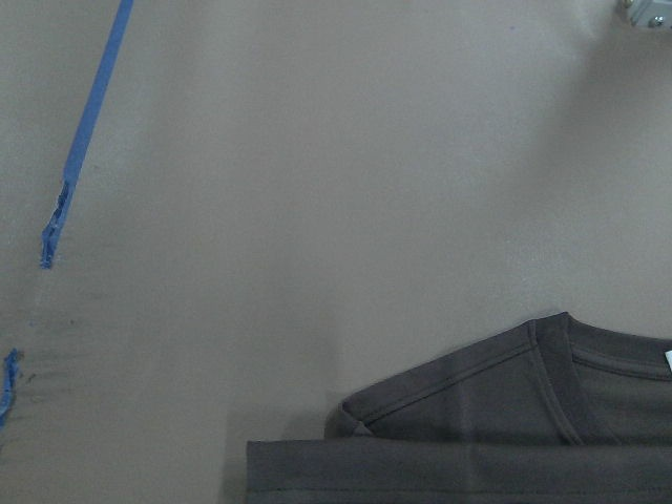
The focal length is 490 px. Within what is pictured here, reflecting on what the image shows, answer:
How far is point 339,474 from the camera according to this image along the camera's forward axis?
0.237 m

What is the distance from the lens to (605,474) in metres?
0.244

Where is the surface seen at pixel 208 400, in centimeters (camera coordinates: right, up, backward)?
(-6.5, -7.4, -24.9)

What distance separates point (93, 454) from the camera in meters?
0.236

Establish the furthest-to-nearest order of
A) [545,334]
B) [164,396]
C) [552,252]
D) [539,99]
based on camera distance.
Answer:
[539,99]
[552,252]
[545,334]
[164,396]

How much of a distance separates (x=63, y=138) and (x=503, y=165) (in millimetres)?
276

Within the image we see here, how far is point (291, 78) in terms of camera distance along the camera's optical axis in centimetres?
32.9

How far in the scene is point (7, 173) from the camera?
290 mm

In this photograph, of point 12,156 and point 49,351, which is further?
point 12,156

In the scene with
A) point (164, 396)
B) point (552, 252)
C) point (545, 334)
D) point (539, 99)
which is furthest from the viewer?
point (539, 99)

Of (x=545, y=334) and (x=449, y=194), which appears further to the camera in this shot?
(x=449, y=194)

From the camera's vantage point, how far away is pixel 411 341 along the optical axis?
267 millimetres

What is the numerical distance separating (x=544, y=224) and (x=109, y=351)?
0.848 ft

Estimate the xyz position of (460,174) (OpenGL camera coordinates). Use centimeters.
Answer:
(7.8, 5.1, -30.8)

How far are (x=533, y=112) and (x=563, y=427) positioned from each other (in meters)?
0.202

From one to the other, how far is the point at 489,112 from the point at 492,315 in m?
0.141

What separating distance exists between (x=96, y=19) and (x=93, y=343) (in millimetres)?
230

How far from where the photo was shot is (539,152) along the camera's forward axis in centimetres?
31.8

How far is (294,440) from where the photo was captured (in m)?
0.241

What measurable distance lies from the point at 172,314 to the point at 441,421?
153mm

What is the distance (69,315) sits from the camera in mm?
261

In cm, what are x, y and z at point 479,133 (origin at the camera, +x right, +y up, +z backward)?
(9.4, 8.0, -32.1)

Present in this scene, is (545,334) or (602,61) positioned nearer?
(545,334)
